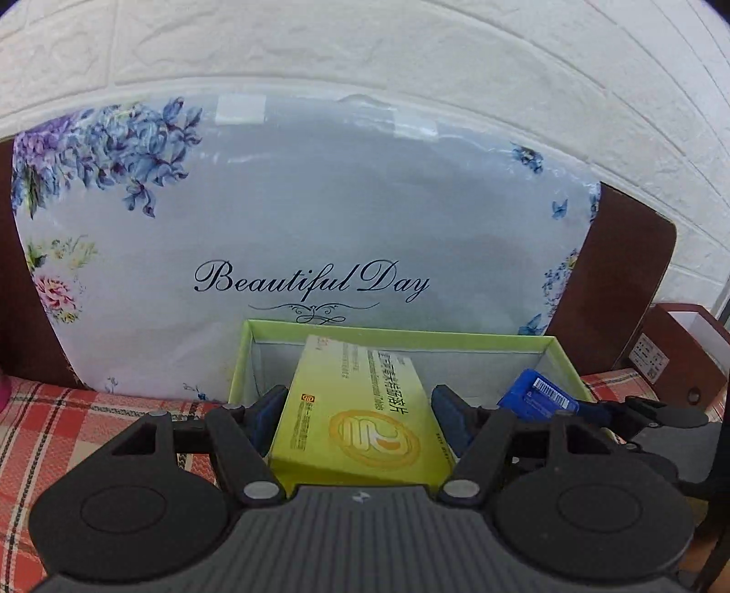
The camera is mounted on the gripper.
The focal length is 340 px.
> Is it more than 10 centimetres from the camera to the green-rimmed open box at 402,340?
Yes.
